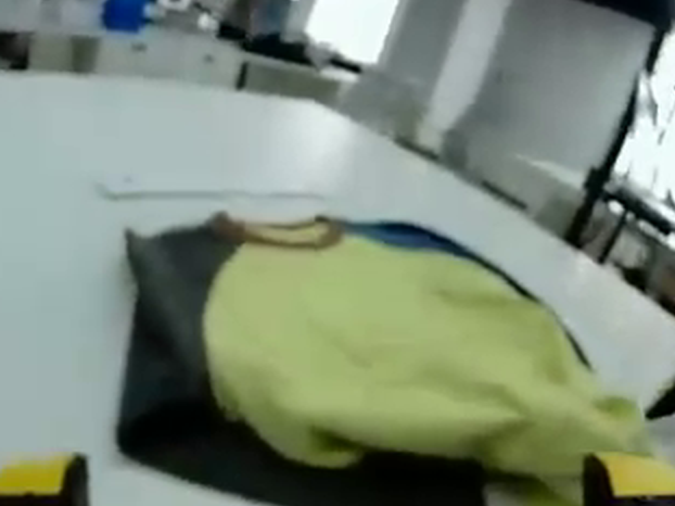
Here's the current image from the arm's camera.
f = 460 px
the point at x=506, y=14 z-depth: 4.067 metres
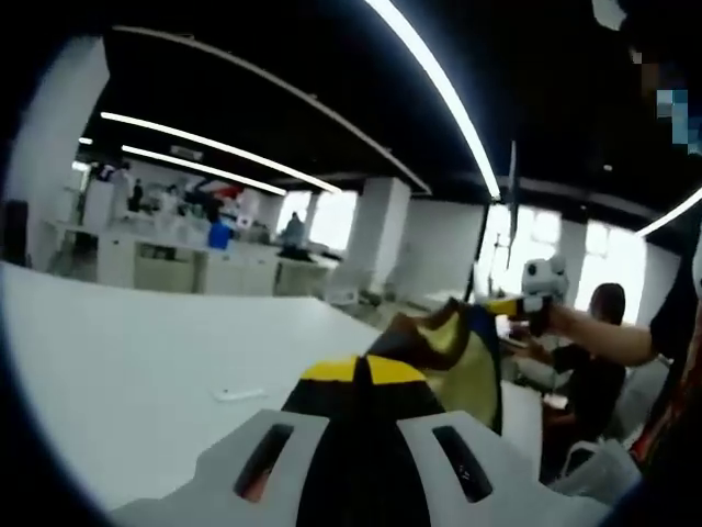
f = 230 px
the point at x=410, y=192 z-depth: 5.069 metres
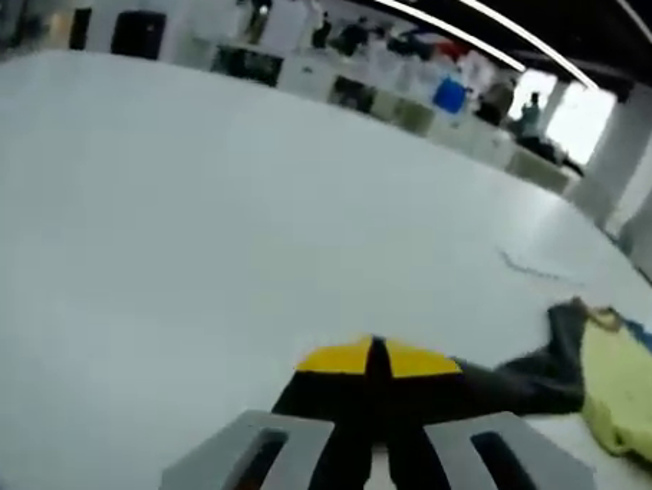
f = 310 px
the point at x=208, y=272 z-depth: 0.237 metres
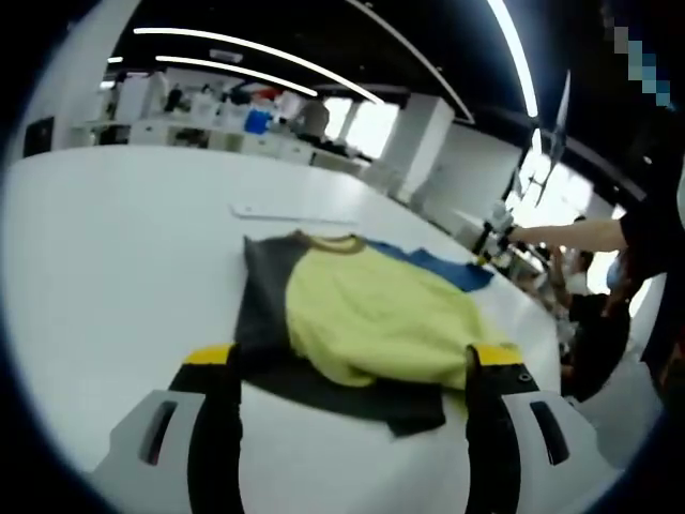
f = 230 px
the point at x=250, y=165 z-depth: 0.659 metres
